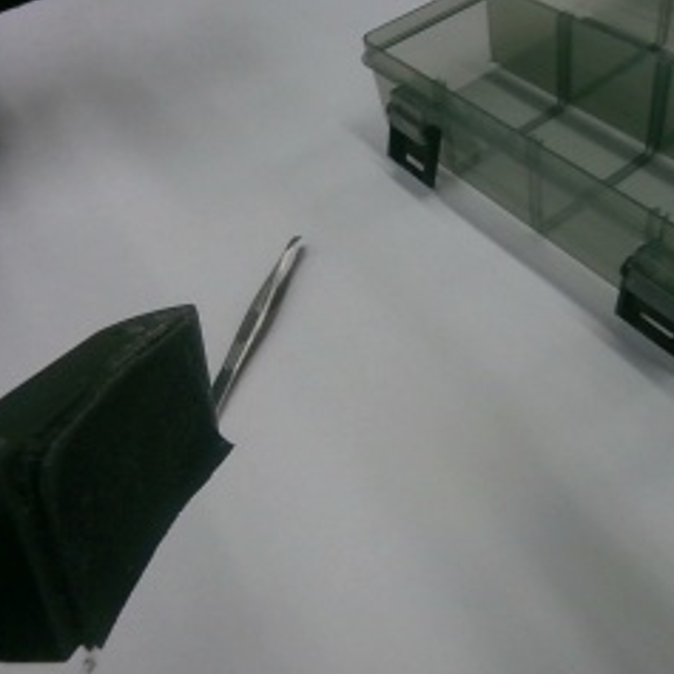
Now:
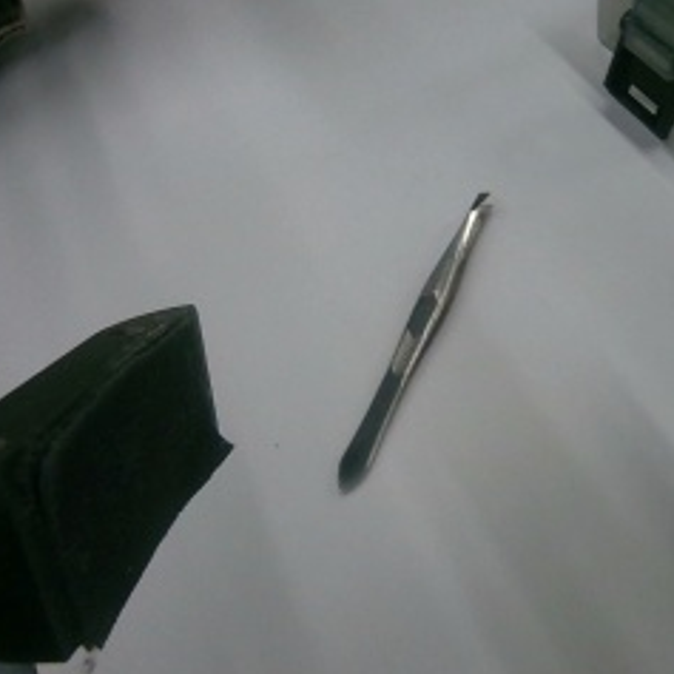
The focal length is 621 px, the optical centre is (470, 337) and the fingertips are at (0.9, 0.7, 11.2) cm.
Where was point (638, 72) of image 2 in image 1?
[408, 144]
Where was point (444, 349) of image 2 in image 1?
[269, 352]
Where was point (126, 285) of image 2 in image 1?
[10, 346]
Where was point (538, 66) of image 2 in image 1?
[343, 149]
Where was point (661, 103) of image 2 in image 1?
[424, 162]
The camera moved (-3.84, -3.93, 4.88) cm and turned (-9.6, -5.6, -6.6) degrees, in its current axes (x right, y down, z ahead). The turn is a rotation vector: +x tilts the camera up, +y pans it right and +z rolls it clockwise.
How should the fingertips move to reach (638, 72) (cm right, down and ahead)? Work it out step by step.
Match in image 1: (408, 144)
Lens distortion: small
Without the rotation = (408, 144) rotated by (9.6, 5.6, 6.6) degrees = (497, 21)
Disparity in x = 497 - 638 = -141 px
Pixels from centre = 497 - 470 = 27 px
Depth = (focal length * move right - pixels from centre * move ahead) / disparity = (621 * (-3.84) - 27 * 4.88) / (-141) = (-2384.64 - 131.76) / (-141) = -2516.4 / (-141) = 17.8 cm
Right of the camera = (x - centre x) * depth / focal length = (638 - 470) * 17.8 / 621 = 4.8 cm
Down from the camera = (y - centre y) * depth / focal length = (72 - 337) * 17.8 / 621 = -7.6 cm
From the fingertips = (right, down, depth) - fingertips = (4.8, -7.6, 17.8) - (0.9, 0.7, 11.2) = (3.9, -8.3, 6.6) cm
Between the fingers? no
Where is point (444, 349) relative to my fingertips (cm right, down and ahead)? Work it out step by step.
Match in image 1: (269, 352)
Lens distortion: small
Without the rotation = (269, 352) rotated by (9.6, 5.6, 6.6) degrees = (338, 229)
Disparity in y = 229 - 349 = -120 px
Pixels from centre = 229 - 337 = -108 px
Depth = (focal length * move down - pixels from centre * move ahead) / disparity = (621 * (-3.93) - (-108) * 4.88) / (-120) = (-2440.53 - (-527.04)) / (-120) = -1913.49 / (-120) = 15.9 cm
Right of the camera = (x - centre x) * depth / focal length = (444 - 470) * 15.9 / 621 = -0.7 cm
Down from the camera = (y - centre y) * depth / focal length = (349 - 337) * 15.9 / 621 = 0.3 cm
From the fingertips = (right, down, depth) - fingertips = (-0.7, 0.3, 15.9) - (0.9, 0.7, 11.2) = (-1.6, -0.4, 4.7) cm
Between the fingers? no
